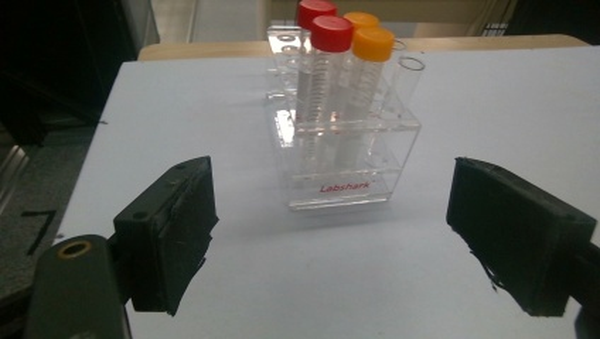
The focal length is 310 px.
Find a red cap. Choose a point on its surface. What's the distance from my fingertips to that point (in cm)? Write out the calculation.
Where the fingertips would meet: at (327, 174), depth ≈ 11.2 cm
Red cap: at (331, 27), depth ≈ 14.6 cm
Ahead = object depth − fingertip depth = 14.6 − 11.2 = 3.4 cm
Right of the fingertips ≈ 0.5 cm
Down from the fingertips ≈ -7.0 cm
Total distance = √(ahead² + right² + down²) = √(3.4² + 0.5² + (-7.0)²) = 7.8 cm
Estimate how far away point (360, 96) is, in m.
0.178
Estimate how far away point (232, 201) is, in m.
0.226
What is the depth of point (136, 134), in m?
0.272
